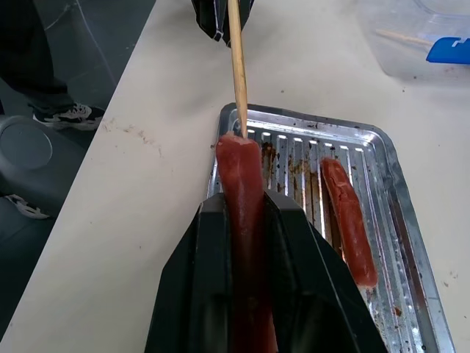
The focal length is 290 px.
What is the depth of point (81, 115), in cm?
105.0
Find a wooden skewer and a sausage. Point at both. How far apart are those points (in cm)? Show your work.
Wooden skewer: pixel (237, 59), depth ≈ 13.1 cm
Sausage: pixel (346, 207), depth ≈ 18.7 cm
Difference in the image plane ≈ 10.3 cm
Depth difference = 18.7 - 13.1 = 5.6 cm
Total distance = √(difference in the image plane² + depth difference²) = √(10.3² + 5.6²) = 11.7 cm
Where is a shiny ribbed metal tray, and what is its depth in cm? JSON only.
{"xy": [294, 140], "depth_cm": 22.6}
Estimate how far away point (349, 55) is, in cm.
30.5
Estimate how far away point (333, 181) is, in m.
0.198
